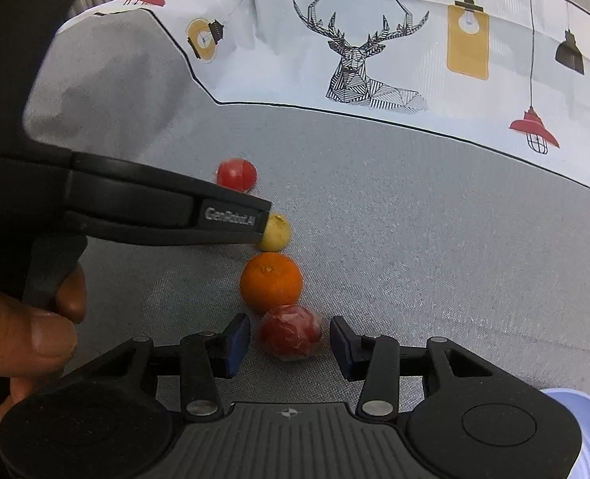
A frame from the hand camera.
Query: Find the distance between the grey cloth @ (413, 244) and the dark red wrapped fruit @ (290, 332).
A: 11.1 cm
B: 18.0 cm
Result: A
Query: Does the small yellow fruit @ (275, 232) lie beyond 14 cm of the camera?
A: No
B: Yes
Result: B
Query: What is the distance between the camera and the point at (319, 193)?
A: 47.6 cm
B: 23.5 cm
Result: B
